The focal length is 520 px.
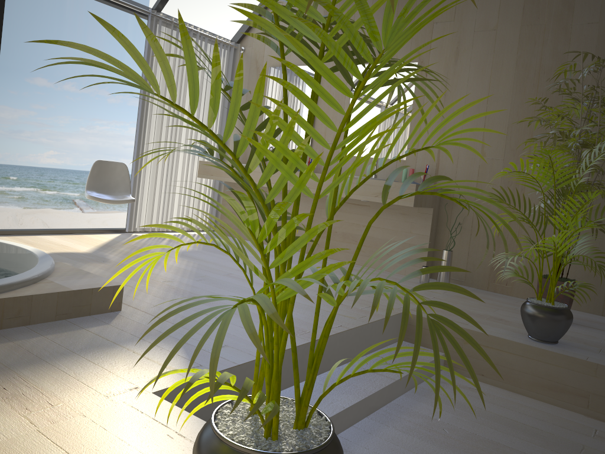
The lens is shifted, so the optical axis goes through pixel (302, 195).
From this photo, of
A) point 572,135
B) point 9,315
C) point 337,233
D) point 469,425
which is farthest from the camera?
point 337,233

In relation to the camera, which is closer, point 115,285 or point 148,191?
point 115,285

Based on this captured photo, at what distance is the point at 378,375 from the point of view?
2.50 meters

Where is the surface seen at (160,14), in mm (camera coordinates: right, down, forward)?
(-1333, -1698, 4905)

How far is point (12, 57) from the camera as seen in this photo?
1317 centimetres

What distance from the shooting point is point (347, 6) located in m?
0.84

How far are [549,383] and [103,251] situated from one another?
3.07 meters

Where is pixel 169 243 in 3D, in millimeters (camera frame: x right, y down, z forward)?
(-1187, 430, 4660)

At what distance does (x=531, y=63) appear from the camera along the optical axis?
403 cm

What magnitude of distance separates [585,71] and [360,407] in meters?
2.45

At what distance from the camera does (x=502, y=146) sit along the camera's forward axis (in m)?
4.14

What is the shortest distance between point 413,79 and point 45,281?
1.98 metres

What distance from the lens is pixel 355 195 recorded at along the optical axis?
429 cm

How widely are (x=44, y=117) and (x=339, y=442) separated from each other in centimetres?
1467

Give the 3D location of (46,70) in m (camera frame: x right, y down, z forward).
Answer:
(-6.68, -3.28, 13.68)

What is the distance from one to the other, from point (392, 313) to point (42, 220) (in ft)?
43.4

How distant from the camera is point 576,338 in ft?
9.71

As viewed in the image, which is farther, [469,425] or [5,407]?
[469,425]

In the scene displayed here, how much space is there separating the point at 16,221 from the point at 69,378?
1368 cm

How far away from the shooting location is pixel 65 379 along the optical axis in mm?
1658

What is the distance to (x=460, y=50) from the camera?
4.37 m

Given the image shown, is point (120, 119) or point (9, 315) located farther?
point (120, 119)

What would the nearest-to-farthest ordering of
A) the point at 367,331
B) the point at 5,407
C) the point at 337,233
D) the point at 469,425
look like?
the point at 5,407 → the point at 469,425 → the point at 367,331 → the point at 337,233
